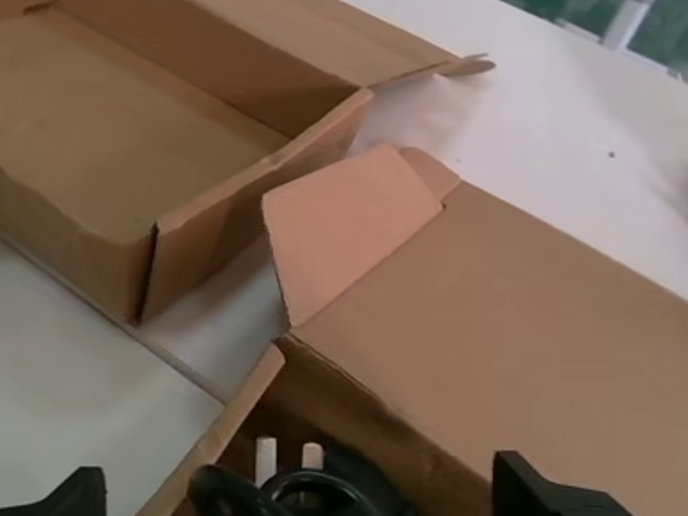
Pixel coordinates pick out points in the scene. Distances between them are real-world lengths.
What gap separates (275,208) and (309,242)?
0.065 ft

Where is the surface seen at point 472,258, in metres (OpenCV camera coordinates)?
(0.060, -0.001, 0.338)

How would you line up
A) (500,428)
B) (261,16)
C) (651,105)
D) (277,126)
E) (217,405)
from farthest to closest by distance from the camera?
(651,105) > (261,16) > (277,126) > (217,405) > (500,428)

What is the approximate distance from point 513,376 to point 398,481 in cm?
6.5

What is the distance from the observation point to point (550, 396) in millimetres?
271

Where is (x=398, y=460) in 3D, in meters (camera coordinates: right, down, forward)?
(0.017, 0.065, 0.231)

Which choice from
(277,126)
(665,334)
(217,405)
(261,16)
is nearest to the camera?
(217,405)

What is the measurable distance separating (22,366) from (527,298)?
21.6cm

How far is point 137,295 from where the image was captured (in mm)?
266

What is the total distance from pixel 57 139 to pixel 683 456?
0.313 m

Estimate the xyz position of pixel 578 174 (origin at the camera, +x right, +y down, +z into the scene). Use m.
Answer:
(0.154, -0.056, 0.472)

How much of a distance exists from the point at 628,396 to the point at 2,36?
0.389m

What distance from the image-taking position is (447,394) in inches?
9.70

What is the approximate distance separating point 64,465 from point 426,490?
0.393 feet

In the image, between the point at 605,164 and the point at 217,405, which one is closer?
the point at 217,405

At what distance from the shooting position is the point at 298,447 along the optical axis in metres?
0.247

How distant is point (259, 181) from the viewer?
0.287 metres

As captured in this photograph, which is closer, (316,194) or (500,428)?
(500,428)

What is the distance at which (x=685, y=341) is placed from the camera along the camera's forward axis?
34.5 cm

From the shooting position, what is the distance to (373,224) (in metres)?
0.312

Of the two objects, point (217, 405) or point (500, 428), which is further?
point (217, 405)

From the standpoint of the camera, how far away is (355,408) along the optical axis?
0.232 m

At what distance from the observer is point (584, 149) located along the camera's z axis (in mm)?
501
